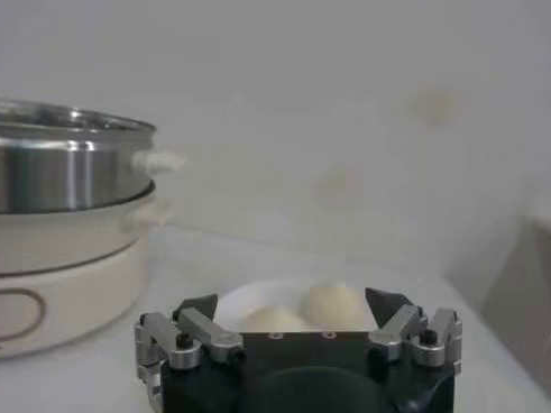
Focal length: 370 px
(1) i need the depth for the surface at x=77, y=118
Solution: Close to 49.6 cm.
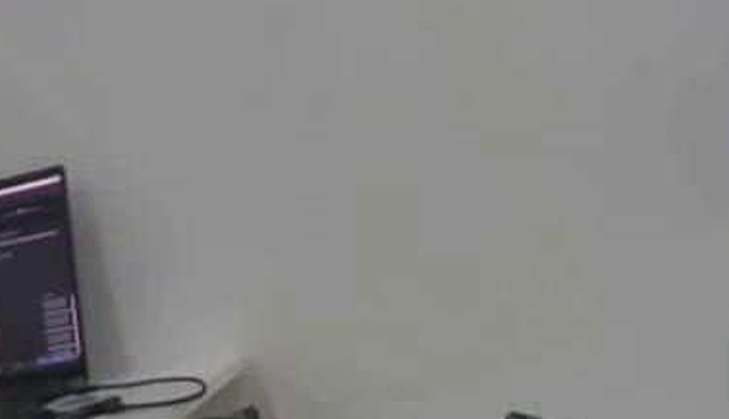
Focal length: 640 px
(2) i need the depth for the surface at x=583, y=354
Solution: Close to 67.1 cm.
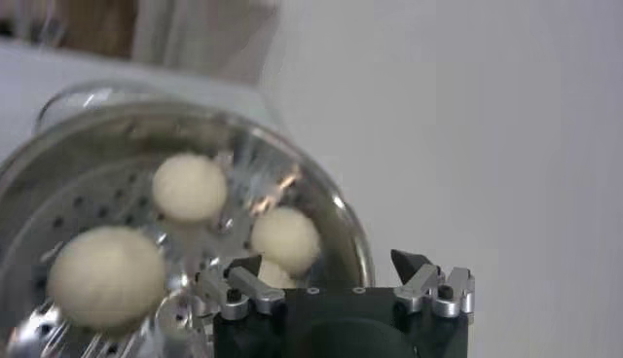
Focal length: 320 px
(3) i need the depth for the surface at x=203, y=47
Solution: Close to 115.6 cm.
